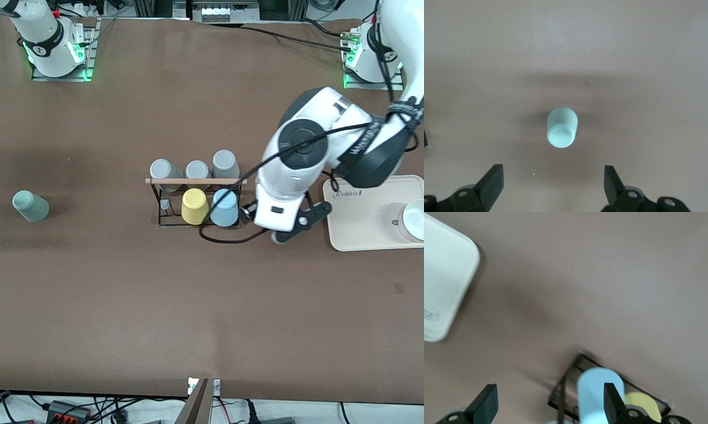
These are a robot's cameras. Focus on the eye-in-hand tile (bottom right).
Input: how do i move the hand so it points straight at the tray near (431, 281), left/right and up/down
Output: Left by 24.4 cm, up by 10.7 cm
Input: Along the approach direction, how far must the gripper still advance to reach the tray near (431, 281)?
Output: 21.8 cm
